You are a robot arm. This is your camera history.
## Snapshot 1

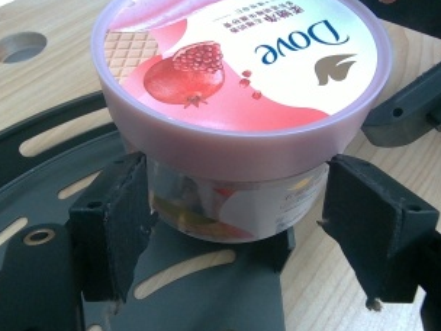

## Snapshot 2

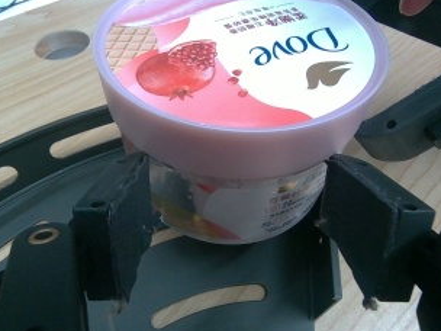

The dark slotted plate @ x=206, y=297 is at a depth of 15.4 centimetres.
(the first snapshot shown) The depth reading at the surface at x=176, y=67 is 8.2 centimetres.
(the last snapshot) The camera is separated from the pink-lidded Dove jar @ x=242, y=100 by 7.6 centimetres.
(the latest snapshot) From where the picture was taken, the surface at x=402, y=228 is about 6.8 centimetres away.
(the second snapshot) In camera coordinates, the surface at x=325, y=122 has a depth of 7.2 centimetres.
